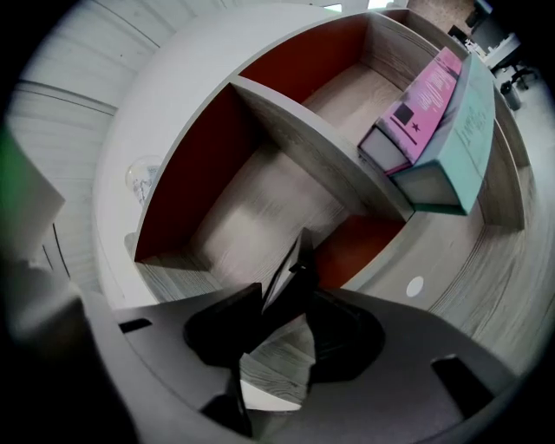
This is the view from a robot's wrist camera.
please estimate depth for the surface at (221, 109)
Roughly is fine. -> I'd estimate 11 centimeters.
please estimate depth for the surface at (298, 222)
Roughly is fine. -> 22 centimeters.
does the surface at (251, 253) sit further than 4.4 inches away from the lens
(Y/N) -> Y.
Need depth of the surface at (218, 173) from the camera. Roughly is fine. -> It's about 19 centimeters away.
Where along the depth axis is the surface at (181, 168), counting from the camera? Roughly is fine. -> It's about 13 centimeters away.
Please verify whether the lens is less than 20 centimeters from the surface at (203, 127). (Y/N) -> Y.
